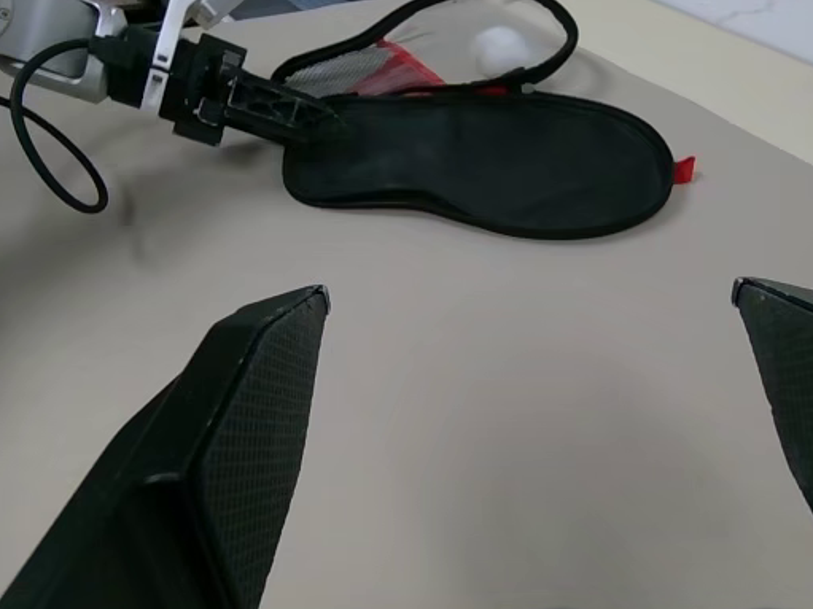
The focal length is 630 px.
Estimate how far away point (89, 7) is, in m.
0.364
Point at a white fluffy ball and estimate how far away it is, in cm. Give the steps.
Pixel: (500, 48)
Edges: (476, 58), (525, 41)
Size in the image = sqrt((525 - 476)^2 + (58 - 41)^2) = 52 px
True size: about 4.6 cm
Distance from the camera = focal length * true size / size in the image = 630 * 4.6 / 52 = 55.7 cm
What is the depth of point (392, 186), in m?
0.400
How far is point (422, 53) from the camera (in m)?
0.607
